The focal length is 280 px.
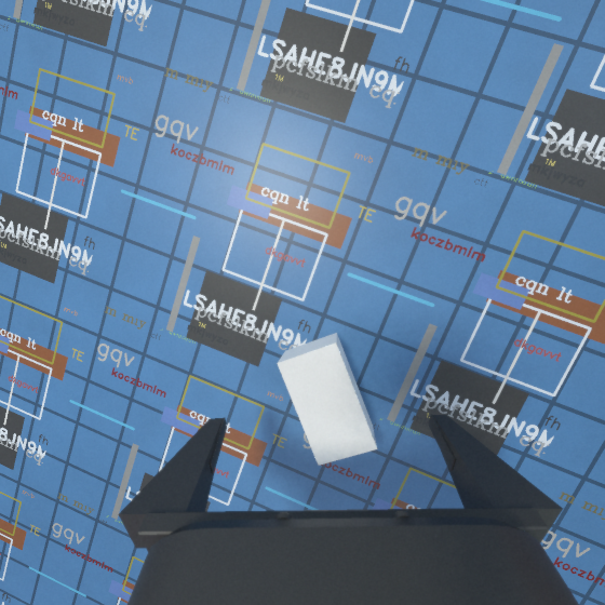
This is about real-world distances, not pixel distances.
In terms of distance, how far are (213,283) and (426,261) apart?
127 mm

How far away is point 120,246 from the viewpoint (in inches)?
7.16

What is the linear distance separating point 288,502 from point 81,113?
0.920ft

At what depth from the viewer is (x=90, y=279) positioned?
0.187 meters

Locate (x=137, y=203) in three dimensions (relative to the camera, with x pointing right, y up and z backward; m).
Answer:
(-0.103, 0.062, -0.177)

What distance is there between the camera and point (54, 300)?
19.3cm

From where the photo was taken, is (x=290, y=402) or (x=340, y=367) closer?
(x=340, y=367)

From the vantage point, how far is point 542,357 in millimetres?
156

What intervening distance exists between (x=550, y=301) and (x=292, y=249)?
0.473 ft

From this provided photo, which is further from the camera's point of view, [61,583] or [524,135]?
[61,583]

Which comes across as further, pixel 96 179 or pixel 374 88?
pixel 96 179

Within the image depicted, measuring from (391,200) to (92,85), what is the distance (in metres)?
0.193

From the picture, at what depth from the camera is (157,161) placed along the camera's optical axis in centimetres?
17.2

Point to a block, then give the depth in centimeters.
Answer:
[327,400], 15.0 centimeters

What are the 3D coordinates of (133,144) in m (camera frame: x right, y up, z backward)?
(-0.103, 0.097, -0.173)

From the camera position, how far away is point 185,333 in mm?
183

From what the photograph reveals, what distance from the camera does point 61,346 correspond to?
0.196m

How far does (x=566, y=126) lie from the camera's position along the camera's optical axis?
14.2cm
